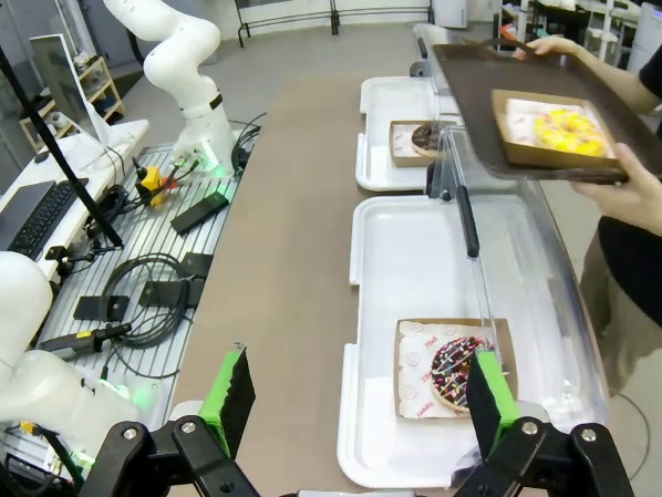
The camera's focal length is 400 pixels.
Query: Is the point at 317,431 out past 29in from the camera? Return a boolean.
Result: False
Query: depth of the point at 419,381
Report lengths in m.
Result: 0.465m from the camera.
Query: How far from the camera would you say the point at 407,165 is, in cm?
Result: 74.3cm, roughly.
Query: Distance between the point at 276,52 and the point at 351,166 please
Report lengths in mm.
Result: Straight line: 3382mm.
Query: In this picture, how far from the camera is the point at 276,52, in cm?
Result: Around 361.0cm.
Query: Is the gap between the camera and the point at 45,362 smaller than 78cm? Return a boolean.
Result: True
